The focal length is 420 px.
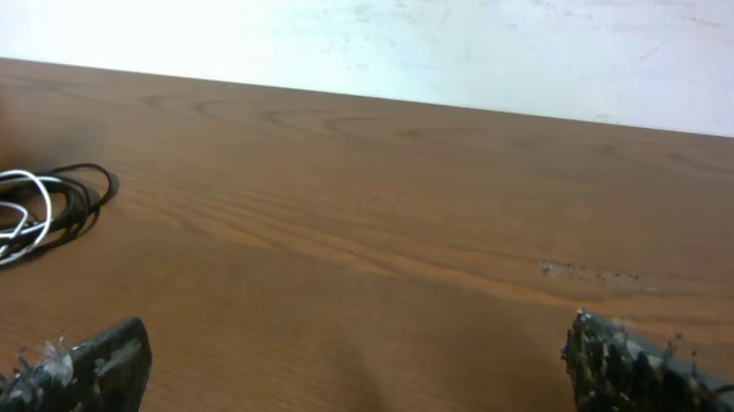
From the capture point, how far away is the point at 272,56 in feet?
2.043

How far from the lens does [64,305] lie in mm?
286

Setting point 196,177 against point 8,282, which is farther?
point 196,177

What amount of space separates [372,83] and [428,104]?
8.6cm

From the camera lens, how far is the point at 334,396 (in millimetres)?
236

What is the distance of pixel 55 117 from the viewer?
55.4 cm

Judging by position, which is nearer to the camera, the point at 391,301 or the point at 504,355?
the point at 504,355

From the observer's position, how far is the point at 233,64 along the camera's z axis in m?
0.649

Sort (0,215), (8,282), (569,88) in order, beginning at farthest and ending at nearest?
(569,88) → (0,215) → (8,282)

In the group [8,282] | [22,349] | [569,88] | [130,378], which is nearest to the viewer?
[130,378]

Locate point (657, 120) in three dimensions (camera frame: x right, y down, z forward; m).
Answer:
(0.357, -0.105, 0.523)

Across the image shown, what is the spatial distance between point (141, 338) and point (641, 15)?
0.573 meters

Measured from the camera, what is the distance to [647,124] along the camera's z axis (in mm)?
528

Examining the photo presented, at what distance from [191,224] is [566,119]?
1.550ft

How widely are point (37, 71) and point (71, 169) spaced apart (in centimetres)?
44.4

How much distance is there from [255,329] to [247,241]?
0.310ft

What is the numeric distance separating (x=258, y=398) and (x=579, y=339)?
0.643 feet

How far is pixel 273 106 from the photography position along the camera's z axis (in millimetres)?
581

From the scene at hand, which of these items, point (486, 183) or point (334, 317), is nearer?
point (334, 317)

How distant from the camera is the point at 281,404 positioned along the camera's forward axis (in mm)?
231

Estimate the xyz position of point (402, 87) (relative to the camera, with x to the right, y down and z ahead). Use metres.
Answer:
(0.050, -0.167, 0.592)

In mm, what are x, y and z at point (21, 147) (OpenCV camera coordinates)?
(-417, -70, 480)

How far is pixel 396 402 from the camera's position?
9.20 inches
